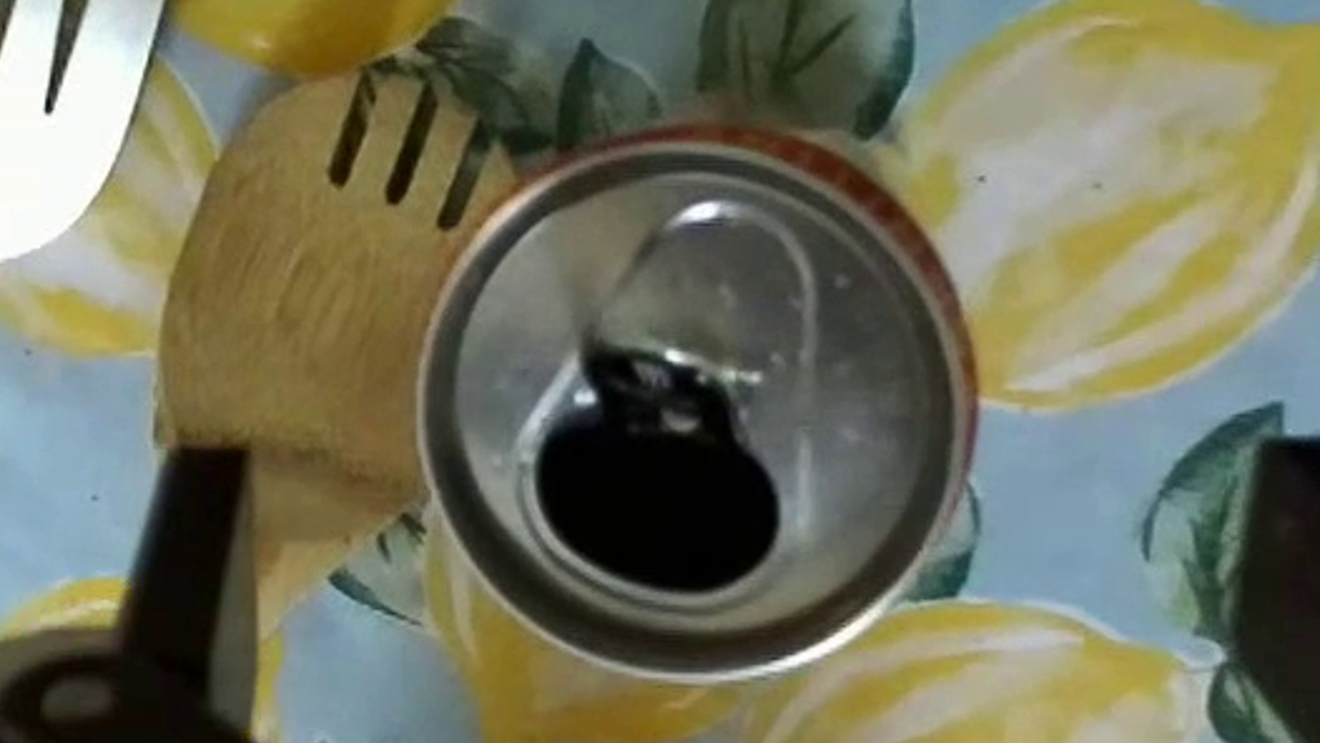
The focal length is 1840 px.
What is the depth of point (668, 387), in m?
0.183
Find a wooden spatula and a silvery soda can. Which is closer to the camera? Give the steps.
Wooden spatula: at (362, 176), depth ≈ 33.7 cm
Silvery soda can: at (696, 415), depth ≈ 18.4 cm
Compare the depths: 18.4 < 33.7
Answer: silvery soda can
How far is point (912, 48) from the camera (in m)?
0.320
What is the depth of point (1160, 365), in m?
0.318
